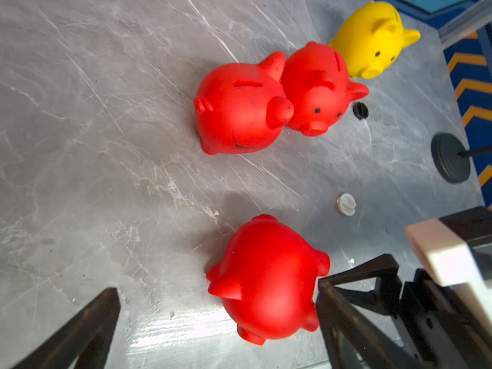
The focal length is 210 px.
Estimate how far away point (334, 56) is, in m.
0.275
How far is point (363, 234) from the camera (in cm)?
36.6
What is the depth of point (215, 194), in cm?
29.1
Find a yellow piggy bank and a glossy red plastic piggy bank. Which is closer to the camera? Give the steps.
Yellow piggy bank: at (372, 37), depth ≈ 34.7 cm
Glossy red plastic piggy bank: at (243, 108), depth ≈ 21.7 cm
Compare the depths: 21.7 < 34.7
Answer: glossy red plastic piggy bank
